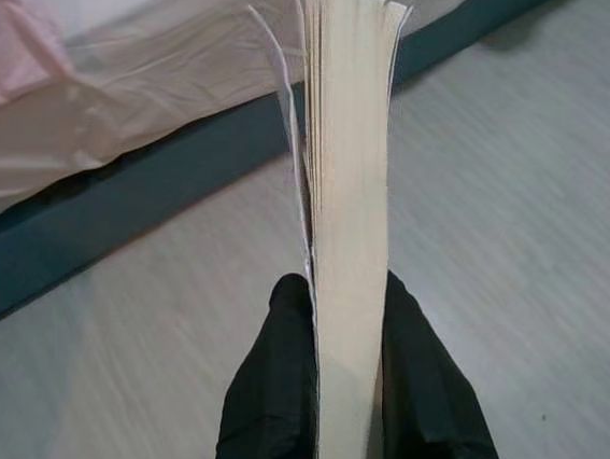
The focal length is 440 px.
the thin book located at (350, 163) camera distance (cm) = 9.4
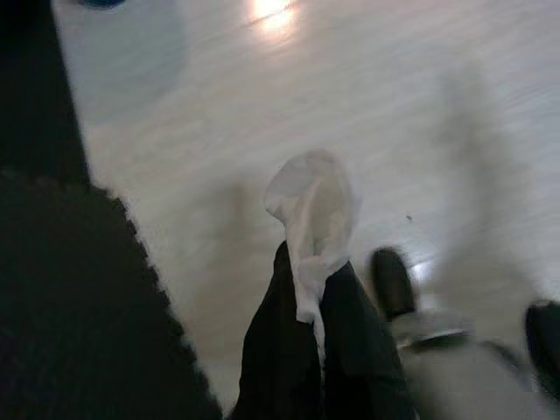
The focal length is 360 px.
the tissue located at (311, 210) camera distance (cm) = 7.6
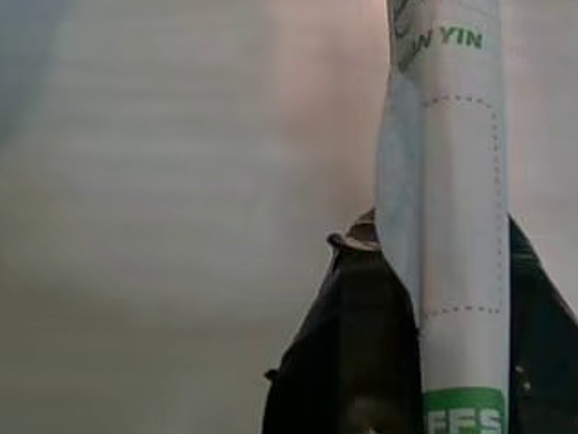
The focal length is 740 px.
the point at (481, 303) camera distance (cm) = 6.1
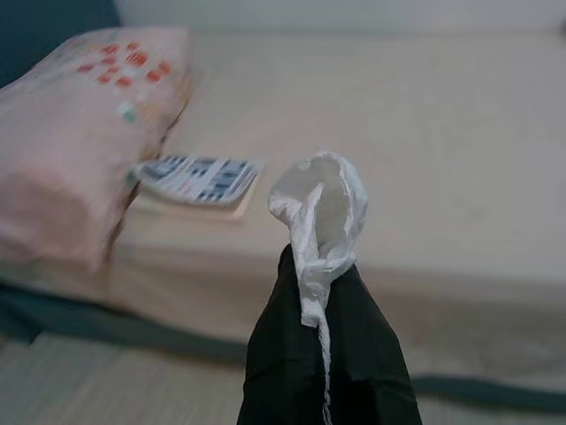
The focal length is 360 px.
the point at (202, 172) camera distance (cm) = 61.6
